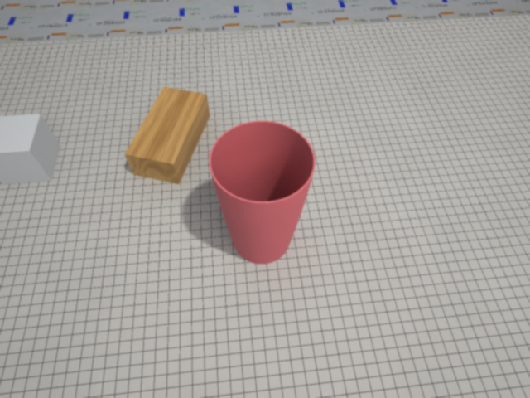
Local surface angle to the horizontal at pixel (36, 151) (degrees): 90°
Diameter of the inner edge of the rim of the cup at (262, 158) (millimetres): 68 millimeters
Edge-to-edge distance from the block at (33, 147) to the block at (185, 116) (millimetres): 79 millimeters
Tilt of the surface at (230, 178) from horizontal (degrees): 85°
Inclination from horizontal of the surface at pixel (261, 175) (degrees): 85°
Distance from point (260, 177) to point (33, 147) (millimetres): 209 millimeters
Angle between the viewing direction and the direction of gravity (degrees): 34°
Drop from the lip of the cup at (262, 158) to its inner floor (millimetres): 105 millimeters
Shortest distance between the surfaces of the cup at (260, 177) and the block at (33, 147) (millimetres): 184 millimeters
